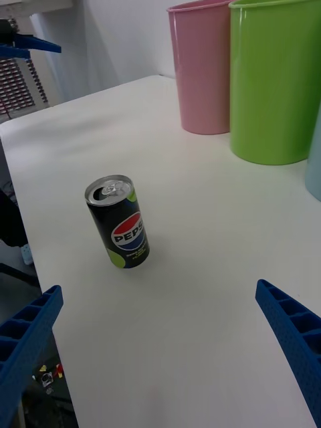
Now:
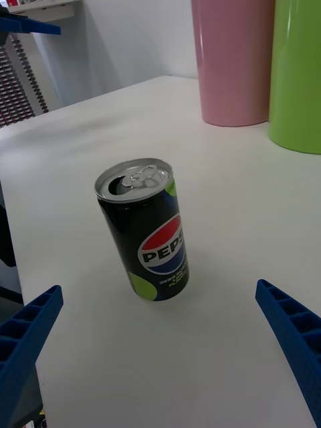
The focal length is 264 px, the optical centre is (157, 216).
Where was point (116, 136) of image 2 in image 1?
[108, 138]
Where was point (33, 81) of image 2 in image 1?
[33, 71]
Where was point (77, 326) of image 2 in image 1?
[73, 283]
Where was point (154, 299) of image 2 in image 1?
[124, 267]
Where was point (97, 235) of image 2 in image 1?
[88, 222]
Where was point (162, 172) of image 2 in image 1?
[127, 185]
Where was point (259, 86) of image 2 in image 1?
[224, 103]
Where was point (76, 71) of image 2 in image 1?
[75, 60]
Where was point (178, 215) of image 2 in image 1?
[138, 212]
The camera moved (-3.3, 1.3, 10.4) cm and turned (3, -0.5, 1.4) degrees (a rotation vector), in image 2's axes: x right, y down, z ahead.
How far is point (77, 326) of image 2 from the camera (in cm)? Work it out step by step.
Match in image 1: (73, 283)
Lens distortion: small
With the camera's turn undone = (73, 283) rotated by (-3, 0.5, -1.4) degrees = (76, 300)
Disparity in y = 300 - 326 = -26 px
Pixels from centre = 300 - 216 = 84 px
Depth = (focal length * move down - pixels from centre * move ahead) / disparity = (264 * 1.3 - 84 * 10.4) / (-26) = (343.2 - 873.6) / (-26) = -530.4 / (-26) = 20.4 cm
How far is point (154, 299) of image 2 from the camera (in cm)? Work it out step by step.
Match in image 1: (124, 267)
Lens distortion: small
With the camera's turn undone = (124, 267) rotated by (-3, 0.5, -1.4) degrees = (127, 282)
Disparity in x = 127 - 154 = -27 px
Pixels from centre = 127 - 157 = -30 px
Depth = (focal length * move right - pixels from centre * move ahead) / disparity = (264 * (-3.3) - (-30) * 10.4) / (-27) = (-871.2 - (-312)) / (-27) = -559.2 / (-27) = 20.7 cm
